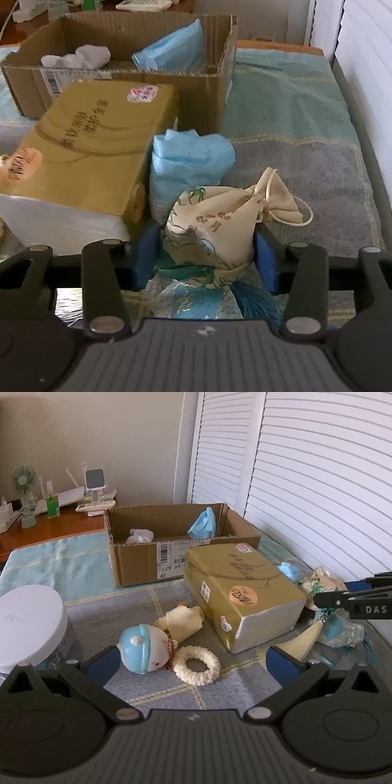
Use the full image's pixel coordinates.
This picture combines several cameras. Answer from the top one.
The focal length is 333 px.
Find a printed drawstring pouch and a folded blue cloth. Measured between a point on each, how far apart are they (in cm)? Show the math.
Printed drawstring pouch: at (218, 221), depth ≈ 12.7 cm
Folded blue cloth: at (191, 163), depth ≈ 19.1 cm
Gap across the image ≈ 2.4 cm
Depth gap = 19.1 − 12.7 = 6.4 cm
Total distance = √(gap across the image² + depth gap²) = √(2.4² + 6.4²) = 6.8 cm
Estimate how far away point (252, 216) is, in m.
0.129
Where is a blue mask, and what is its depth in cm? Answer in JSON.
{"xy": [173, 51], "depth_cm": 30.9}
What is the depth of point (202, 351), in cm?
4.9
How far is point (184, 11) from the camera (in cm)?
77.8
